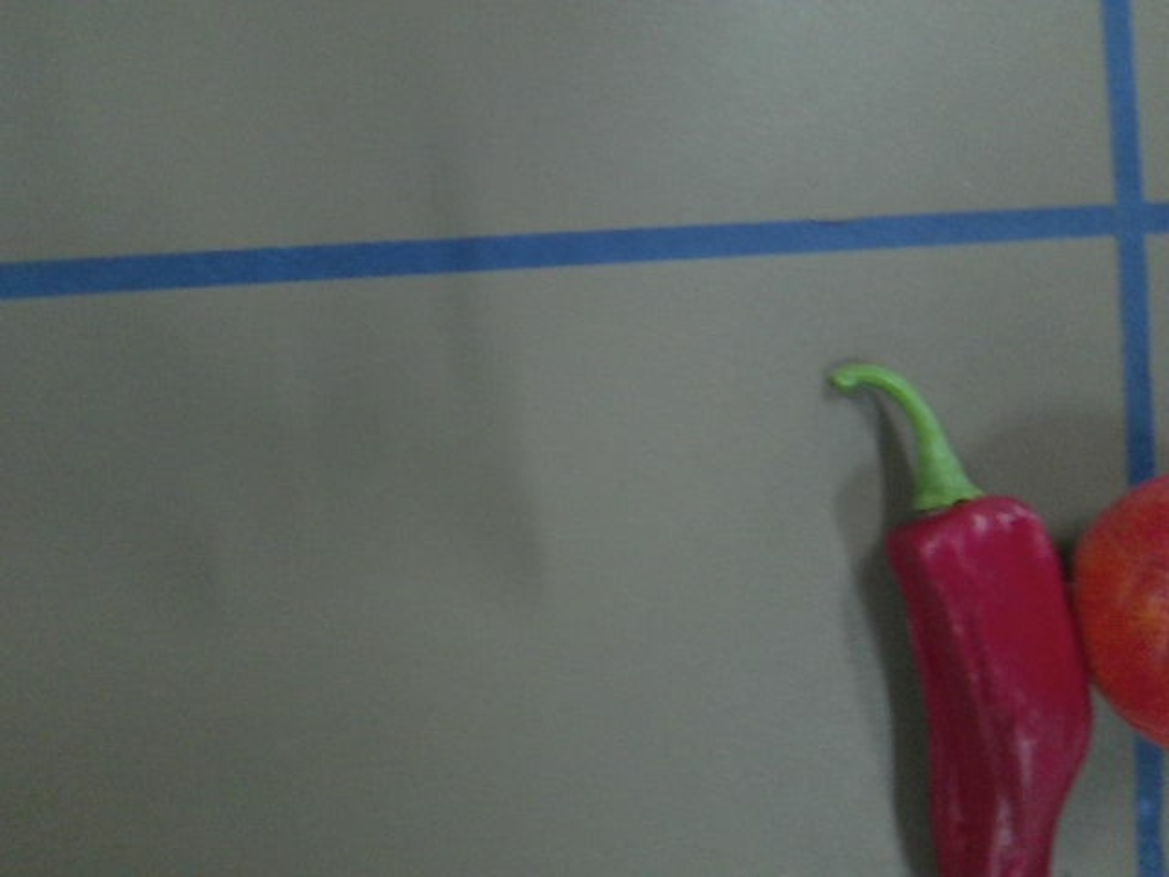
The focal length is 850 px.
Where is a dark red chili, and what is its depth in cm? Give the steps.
Location: (976, 561)
Edge pixels: (910, 629), (1069, 594)
Size in the image = sqrt((1069 - 910)^2 + (629 - 594)^2) = 163 px
True size ≈ 4.4 cm
Depth = focal length * true size / size in the image = 850 * 4.4 / 163 = 22.9 cm
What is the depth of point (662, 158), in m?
0.248
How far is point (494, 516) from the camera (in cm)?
24.6
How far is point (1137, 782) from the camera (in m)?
0.265
